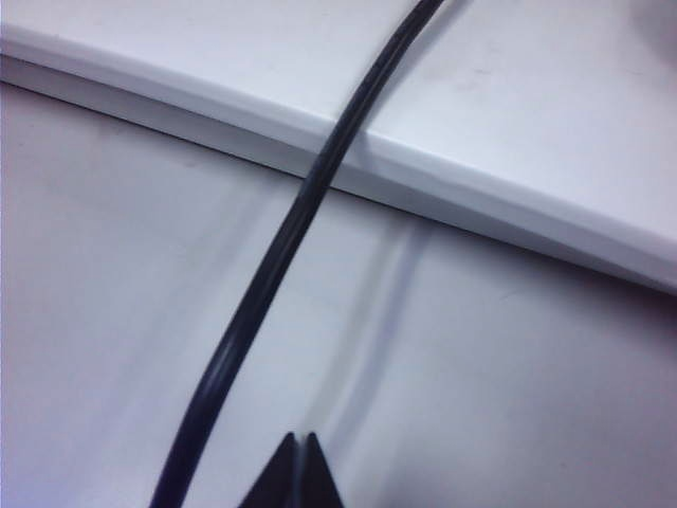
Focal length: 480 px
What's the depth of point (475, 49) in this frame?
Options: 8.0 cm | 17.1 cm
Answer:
17.1 cm
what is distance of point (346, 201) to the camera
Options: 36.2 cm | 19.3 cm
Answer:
19.3 cm
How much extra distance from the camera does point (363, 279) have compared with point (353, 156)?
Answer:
2.3 cm
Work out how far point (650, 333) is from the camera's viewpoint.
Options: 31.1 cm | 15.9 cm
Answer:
15.9 cm
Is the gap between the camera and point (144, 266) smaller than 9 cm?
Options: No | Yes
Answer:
No
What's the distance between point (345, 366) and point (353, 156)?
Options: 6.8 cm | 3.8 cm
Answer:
6.8 cm
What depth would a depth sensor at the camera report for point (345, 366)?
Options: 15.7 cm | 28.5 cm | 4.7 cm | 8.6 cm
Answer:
15.7 cm
